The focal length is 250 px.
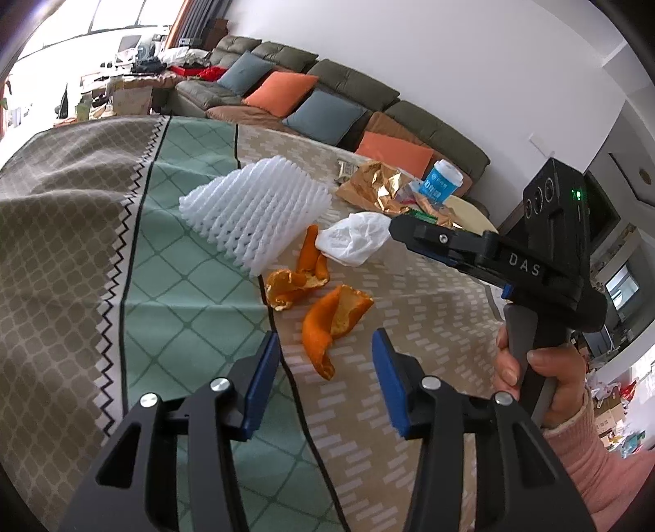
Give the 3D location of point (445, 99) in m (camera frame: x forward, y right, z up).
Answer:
(1.190, 0.736, 1.090)

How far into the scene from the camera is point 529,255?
0.105 metres

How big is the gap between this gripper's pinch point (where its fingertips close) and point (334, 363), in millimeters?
17

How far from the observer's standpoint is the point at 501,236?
4.29 inches

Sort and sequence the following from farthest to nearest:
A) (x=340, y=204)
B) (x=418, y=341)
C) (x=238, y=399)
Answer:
(x=340, y=204) > (x=418, y=341) > (x=238, y=399)

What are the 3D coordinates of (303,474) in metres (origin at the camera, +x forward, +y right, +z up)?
(0.086, -0.012, -0.091)

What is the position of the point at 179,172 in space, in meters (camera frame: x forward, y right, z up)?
(0.161, -0.117, 0.078)

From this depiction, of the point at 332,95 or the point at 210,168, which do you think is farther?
the point at 332,95

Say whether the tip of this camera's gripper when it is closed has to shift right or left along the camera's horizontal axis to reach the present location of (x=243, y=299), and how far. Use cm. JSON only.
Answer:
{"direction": "left", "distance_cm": 4.7}

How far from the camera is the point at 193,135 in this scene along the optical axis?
0.206 metres

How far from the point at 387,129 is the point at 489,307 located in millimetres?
1326

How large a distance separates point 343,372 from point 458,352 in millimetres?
115

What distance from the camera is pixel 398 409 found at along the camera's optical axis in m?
0.072

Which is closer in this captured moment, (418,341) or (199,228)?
(199,228)

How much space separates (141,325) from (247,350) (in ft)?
0.181

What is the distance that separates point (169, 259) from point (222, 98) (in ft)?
5.719

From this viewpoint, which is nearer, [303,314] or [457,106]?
[303,314]

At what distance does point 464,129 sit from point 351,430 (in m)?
1.702

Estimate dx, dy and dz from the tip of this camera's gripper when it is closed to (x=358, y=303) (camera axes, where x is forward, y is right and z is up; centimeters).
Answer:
(1.8, 1.8, 1.6)

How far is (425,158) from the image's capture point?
1.135m

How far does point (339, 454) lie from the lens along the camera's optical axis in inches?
3.92

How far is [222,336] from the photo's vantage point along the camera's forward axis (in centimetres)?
11.2

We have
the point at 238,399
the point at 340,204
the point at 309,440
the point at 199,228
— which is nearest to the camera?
the point at 238,399

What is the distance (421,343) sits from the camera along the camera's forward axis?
17.7 centimetres

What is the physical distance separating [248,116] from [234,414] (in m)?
1.549

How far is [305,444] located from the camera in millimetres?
97

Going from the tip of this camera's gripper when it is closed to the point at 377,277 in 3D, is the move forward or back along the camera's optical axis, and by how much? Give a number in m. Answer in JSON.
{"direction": "forward", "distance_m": 0.072}
